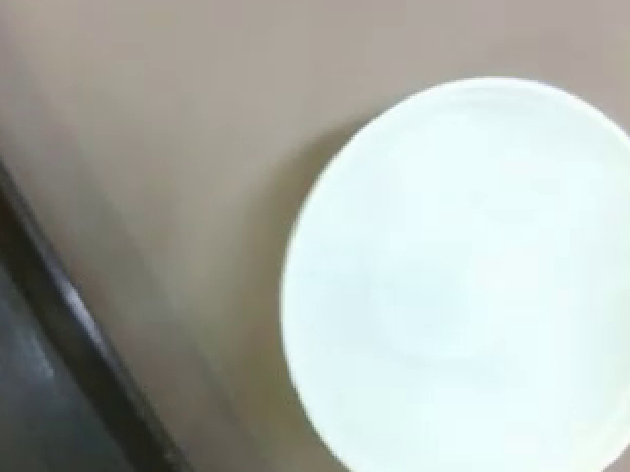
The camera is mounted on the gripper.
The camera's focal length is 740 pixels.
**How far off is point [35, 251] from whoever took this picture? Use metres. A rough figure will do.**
0.19

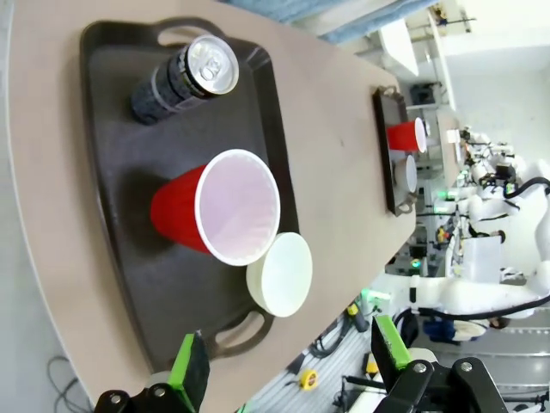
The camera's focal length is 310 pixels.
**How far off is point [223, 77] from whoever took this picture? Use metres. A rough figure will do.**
0.25

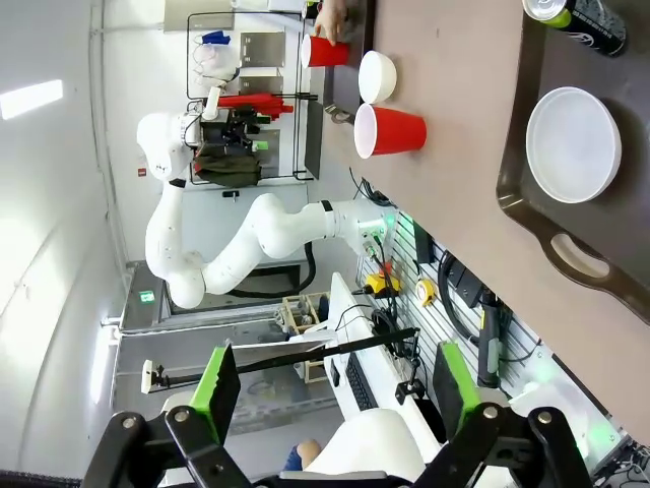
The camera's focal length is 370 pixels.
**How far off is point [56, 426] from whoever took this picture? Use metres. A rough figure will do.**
2.07

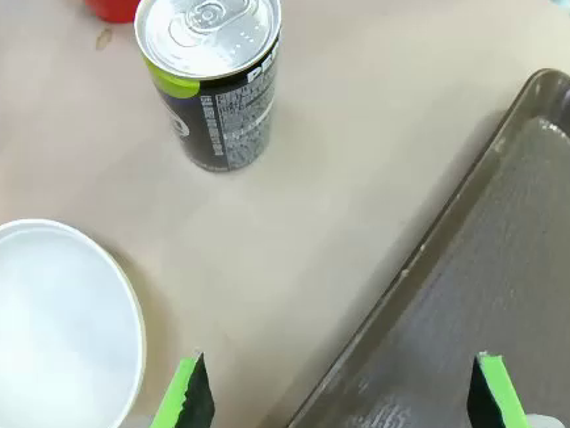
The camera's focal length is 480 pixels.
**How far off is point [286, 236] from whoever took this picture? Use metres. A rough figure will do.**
0.25

